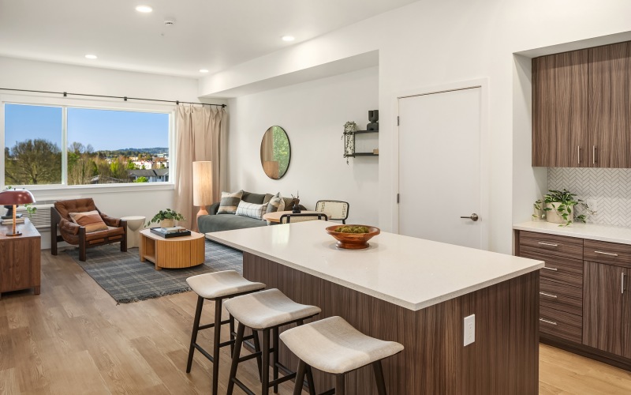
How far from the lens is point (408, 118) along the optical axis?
13.5 feet

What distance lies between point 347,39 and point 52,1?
2.79 metres

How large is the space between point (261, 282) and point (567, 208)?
2.36m

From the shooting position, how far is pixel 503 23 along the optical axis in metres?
3.41

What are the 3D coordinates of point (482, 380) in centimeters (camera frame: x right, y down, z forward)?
(73, 80, 201)

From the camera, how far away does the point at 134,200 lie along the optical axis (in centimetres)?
761

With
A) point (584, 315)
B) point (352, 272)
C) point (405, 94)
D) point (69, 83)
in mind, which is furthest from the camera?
point (69, 83)

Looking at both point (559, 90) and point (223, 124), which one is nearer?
point (559, 90)

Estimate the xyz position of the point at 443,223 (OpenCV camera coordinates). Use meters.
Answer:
(1.09, 0.23, 3.91)

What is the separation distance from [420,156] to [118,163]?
547 centimetres

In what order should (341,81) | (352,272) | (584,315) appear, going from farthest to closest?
(341,81)
(584,315)
(352,272)

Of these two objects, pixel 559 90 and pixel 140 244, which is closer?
pixel 559 90

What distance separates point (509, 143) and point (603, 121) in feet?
2.02

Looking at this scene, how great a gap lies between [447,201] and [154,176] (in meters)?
5.67

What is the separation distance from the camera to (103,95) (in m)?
7.18

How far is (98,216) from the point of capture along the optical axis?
6516 millimetres

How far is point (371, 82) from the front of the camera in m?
5.35

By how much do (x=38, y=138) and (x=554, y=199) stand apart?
22.7 ft

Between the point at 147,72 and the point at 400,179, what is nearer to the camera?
the point at 400,179

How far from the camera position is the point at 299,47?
5.49 metres

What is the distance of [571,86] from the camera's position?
3.31m

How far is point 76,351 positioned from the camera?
3254 millimetres

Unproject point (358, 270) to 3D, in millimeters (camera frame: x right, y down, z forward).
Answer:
(195, 331, 2072)
